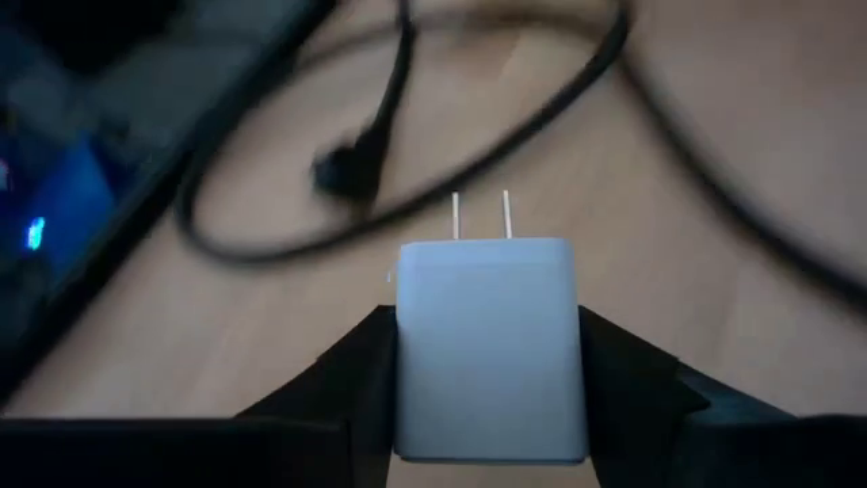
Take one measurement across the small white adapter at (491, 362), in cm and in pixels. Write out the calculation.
True size ≈ 4.5 cm
Edges: (491, 240), (491, 462)
Apparent size = 462 - 240 = 222 px
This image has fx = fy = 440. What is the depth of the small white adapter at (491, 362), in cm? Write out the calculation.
Depth = focal length · true size / apparent size = 440 · 4.5 / 222 = 8.9 cm
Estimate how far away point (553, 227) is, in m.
0.201
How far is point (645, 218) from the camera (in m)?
0.189
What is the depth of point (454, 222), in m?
0.218
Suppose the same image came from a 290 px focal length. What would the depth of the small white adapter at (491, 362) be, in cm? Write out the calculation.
Depth = focal length · true size / apparent size = 290 · 4.5 / 222 = 5.9 cm
